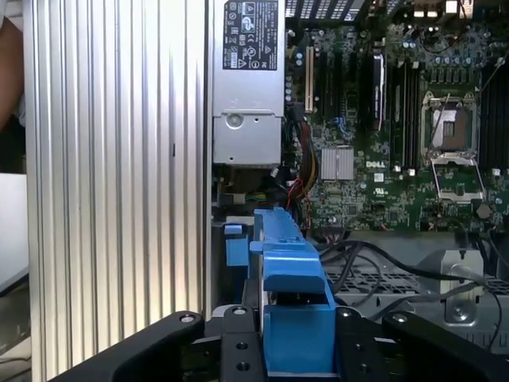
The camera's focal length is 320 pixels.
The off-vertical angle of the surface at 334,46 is 87 degrees.
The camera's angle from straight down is 1 degree.
